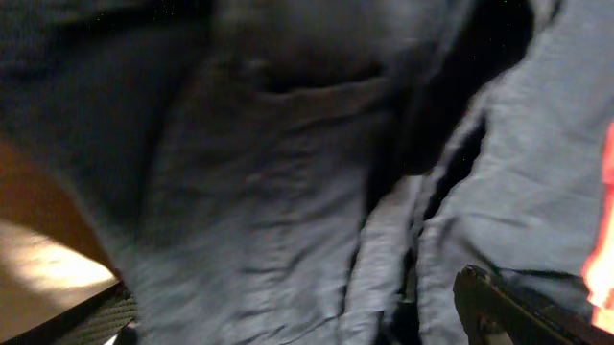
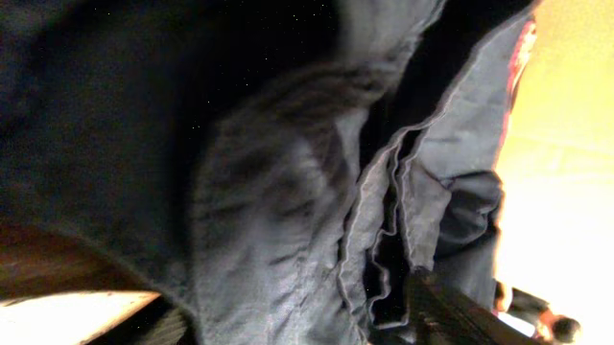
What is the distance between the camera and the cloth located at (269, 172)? about 9.9 cm
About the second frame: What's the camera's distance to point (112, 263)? about 6.8 cm
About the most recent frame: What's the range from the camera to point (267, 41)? about 9.1 cm
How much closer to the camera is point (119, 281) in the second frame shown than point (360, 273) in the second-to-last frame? 6.0 cm
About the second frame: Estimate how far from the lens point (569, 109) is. about 73.9 cm
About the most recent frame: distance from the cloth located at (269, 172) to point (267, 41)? about 3.9 cm
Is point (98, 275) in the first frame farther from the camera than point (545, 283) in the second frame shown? no
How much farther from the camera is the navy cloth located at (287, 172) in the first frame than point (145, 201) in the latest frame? 3.1 cm
